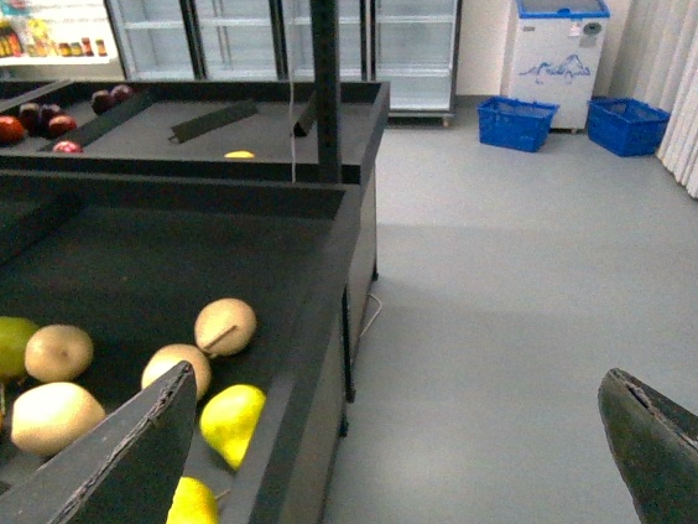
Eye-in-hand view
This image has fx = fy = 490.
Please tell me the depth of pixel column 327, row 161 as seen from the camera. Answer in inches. 35 in
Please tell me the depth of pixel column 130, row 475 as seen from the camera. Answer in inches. 3 in
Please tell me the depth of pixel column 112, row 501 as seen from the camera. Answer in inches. 3 in
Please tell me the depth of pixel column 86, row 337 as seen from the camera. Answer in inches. 26 in
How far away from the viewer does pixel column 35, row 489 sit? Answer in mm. 66 mm
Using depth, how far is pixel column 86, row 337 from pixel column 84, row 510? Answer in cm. 68 cm
